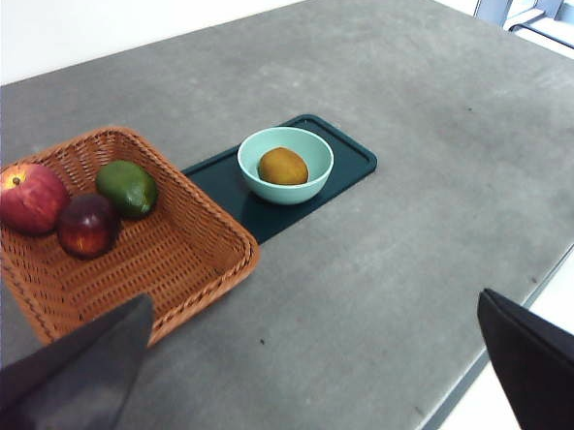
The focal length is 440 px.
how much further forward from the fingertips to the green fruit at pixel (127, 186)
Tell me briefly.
Still 358 mm.
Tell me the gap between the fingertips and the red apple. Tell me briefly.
Something like 441 mm.
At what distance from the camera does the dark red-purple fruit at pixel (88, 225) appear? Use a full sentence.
The dark red-purple fruit at pixel (88, 225) sits about 446 mm away.
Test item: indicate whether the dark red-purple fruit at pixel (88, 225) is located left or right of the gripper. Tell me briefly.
That's left.
